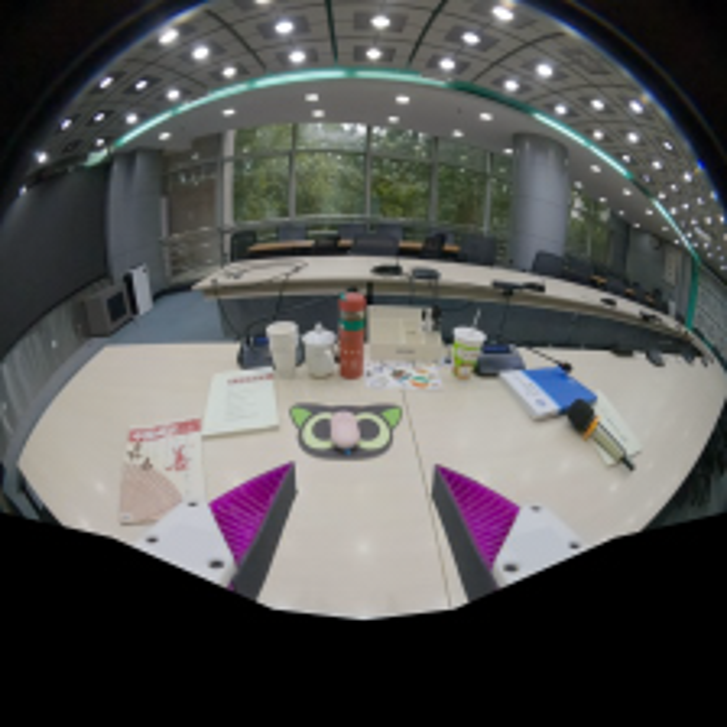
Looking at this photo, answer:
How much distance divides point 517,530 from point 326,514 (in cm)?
39.8

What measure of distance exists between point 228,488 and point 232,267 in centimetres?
222.9

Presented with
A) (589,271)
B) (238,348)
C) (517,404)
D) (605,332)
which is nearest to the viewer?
(517,404)

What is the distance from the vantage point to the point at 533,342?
102.04 inches

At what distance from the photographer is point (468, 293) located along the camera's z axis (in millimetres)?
1831

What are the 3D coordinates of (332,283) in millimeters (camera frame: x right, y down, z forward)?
(-204, -511, 1795)

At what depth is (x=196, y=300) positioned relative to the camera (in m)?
3.679

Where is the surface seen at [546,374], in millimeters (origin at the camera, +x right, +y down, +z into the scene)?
(578, 39, 764)

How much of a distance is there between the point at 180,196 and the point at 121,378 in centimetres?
514.2

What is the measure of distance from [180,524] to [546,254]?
161.80 inches

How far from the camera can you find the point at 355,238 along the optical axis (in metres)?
2.622

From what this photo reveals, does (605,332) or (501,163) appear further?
(501,163)

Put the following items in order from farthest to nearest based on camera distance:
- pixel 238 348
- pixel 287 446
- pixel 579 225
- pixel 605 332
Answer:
pixel 579 225
pixel 605 332
pixel 238 348
pixel 287 446

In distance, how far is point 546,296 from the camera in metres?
1.826

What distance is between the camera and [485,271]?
2307mm

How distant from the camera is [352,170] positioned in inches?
168.20

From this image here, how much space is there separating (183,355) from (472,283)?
1.751 m

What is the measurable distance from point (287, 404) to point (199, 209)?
17.274 ft

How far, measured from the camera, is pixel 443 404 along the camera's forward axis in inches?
26.67

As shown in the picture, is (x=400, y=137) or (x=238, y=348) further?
(x=400, y=137)

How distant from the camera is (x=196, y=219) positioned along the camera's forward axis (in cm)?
407.4

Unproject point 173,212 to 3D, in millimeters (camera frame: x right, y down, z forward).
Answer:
(-3631, -2862, 3891)

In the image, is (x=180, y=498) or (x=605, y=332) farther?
(x=605, y=332)
